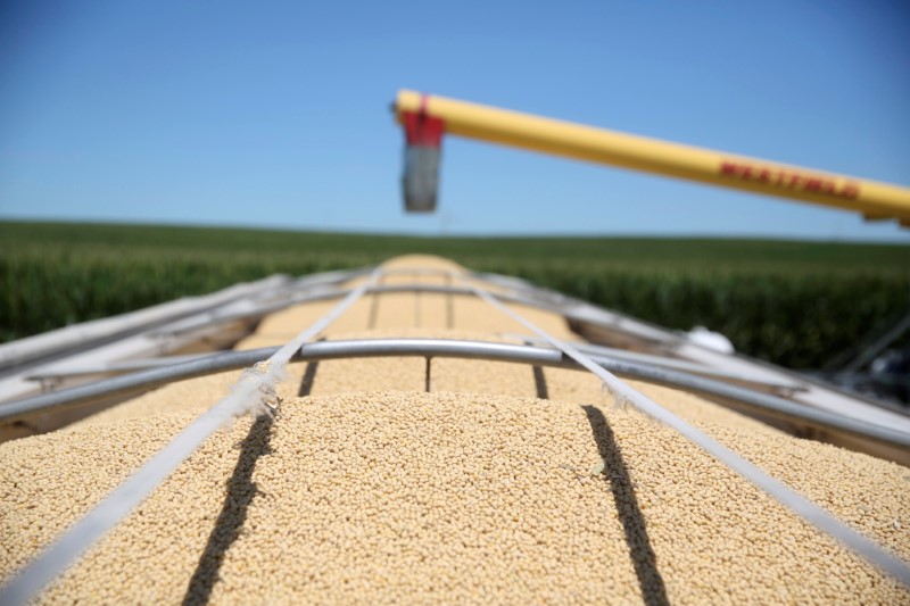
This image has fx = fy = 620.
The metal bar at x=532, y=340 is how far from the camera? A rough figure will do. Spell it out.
one hundred sixty-three centimetres
